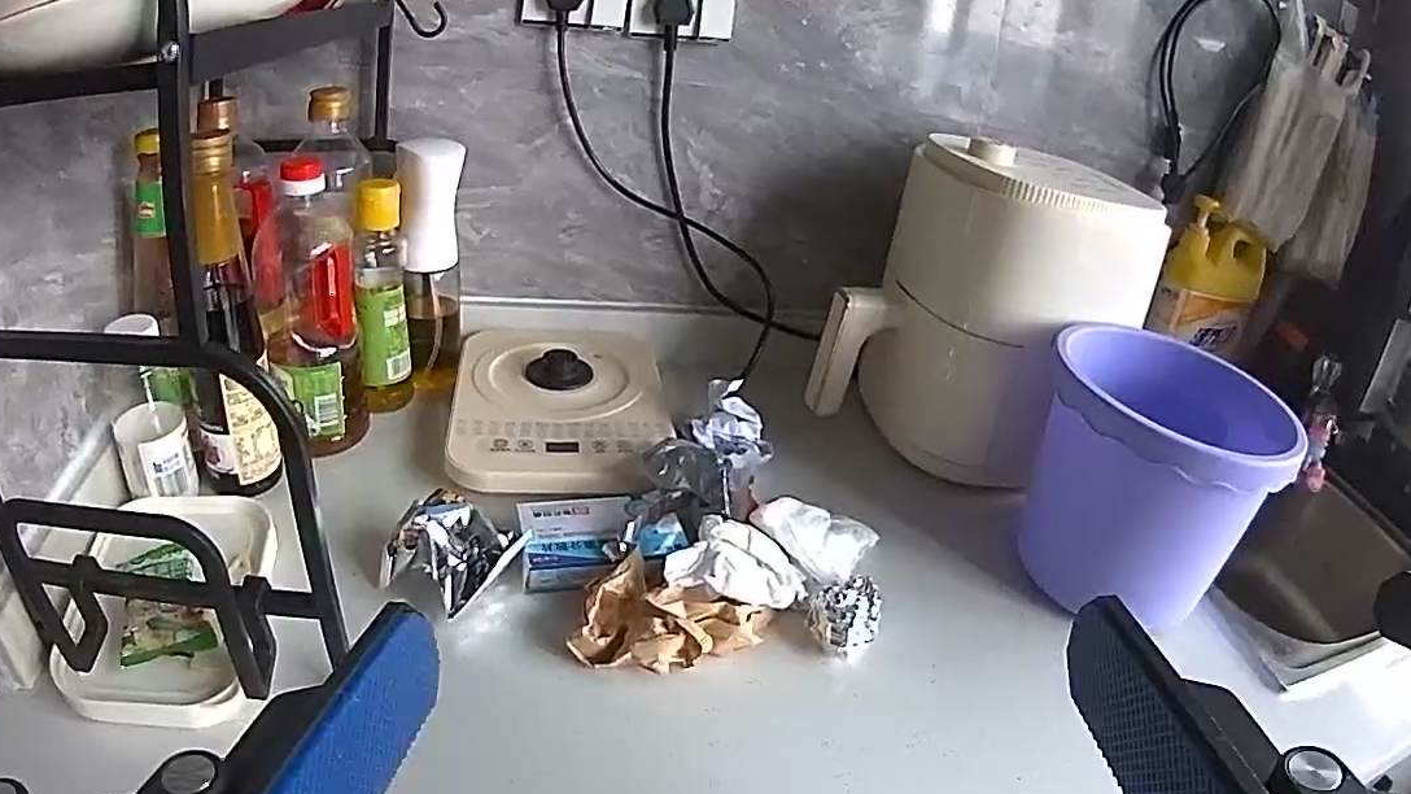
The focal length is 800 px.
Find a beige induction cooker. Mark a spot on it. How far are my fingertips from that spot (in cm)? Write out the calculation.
Where the fingertips would meet: pixel (744, 594), depth ~ 13.1 cm
Beige induction cooker: pixel (551, 411), depth ~ 59.9 cm
Ahead = object depth - fingertip depth = 59.9 - 13.1 = 46.8 cm
Right of the fingertips ~ -14.9 cm
Down from the fingertips ~ -1.5 cm
Total distance = sqrt(ahead**2 + right**2 + down**2) = sqrt(46.8**2 + (-14.9)**2 + (-1.5)**2) = 49.1 cm
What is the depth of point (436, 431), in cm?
59.8
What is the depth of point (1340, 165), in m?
0.736
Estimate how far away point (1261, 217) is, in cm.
76.1
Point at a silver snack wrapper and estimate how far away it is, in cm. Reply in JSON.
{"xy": [442, 540], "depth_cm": 43.4}
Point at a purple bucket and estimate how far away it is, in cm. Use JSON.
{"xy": [1163, 446], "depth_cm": 41.5}
